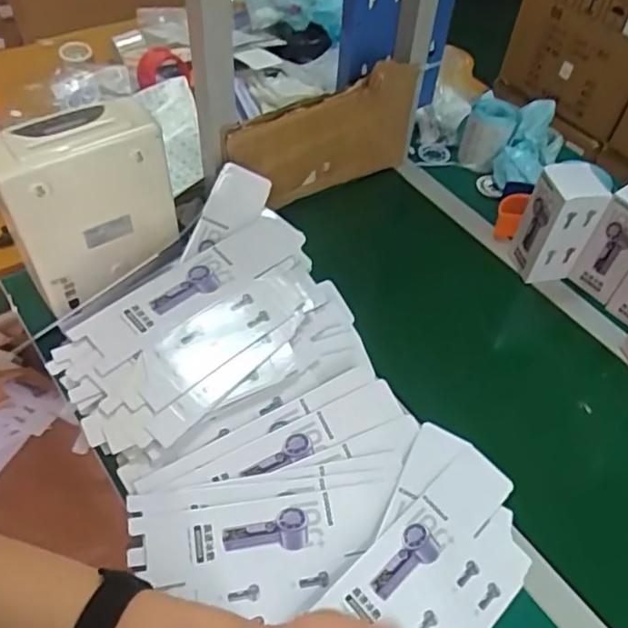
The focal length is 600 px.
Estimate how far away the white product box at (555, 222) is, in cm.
87.7
